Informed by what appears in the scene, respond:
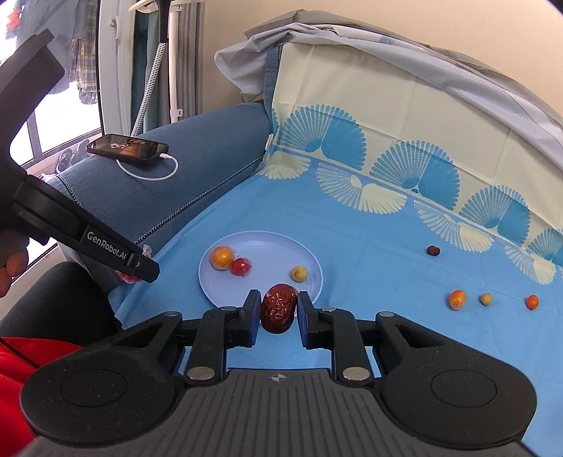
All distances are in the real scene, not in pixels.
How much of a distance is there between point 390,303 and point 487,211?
1.662ft

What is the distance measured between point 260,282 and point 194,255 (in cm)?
12.9

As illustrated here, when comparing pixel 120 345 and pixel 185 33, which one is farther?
pixel 185 33

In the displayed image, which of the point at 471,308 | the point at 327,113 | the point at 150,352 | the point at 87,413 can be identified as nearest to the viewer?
the point at 87,413

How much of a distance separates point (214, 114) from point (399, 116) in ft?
1.664

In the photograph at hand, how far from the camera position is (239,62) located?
706 mm

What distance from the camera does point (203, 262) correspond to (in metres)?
0.416

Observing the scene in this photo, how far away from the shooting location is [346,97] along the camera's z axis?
0.654 meters

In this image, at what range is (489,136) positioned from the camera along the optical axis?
523 mm

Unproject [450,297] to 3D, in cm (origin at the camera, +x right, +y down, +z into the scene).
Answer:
(32.5, 11.7, 41.7)

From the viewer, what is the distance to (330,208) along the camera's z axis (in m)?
0.628

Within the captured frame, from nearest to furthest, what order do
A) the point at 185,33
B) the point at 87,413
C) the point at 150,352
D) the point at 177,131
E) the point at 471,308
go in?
the point at 87,413
the point at 150,352
the point at 471,308
the point at 177,131
the point at 185,33

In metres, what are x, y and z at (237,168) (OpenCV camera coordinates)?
(-0.108, -0.173, 0.647)

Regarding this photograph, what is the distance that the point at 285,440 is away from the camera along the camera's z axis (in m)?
0.037

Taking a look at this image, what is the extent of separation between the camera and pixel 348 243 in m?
0.534

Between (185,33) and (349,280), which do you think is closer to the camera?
(349,280)

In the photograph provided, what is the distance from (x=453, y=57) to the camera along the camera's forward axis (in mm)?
518

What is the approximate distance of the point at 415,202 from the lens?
681mm

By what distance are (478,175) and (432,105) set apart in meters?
0.239

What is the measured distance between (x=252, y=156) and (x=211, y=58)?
0.642 meters

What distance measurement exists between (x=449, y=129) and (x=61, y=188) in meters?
0.880

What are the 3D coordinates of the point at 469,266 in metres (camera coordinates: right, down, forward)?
(0.449, 0.071, 0.502)
